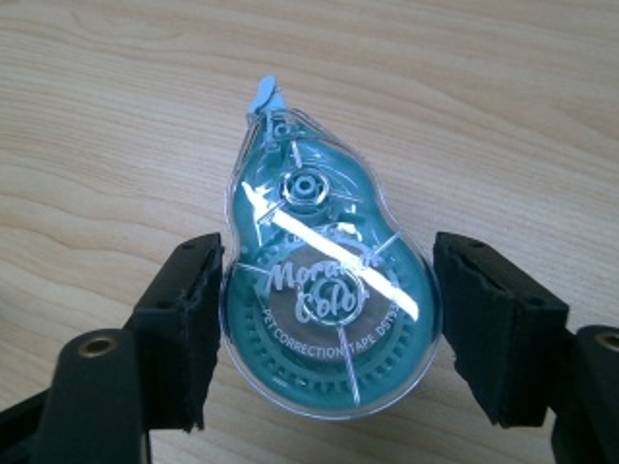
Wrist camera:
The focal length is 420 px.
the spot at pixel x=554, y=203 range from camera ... 0.164 m
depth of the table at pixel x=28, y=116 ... 0.208 m
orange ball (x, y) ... Not in this picture
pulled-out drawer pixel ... Not in this picture
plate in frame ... No
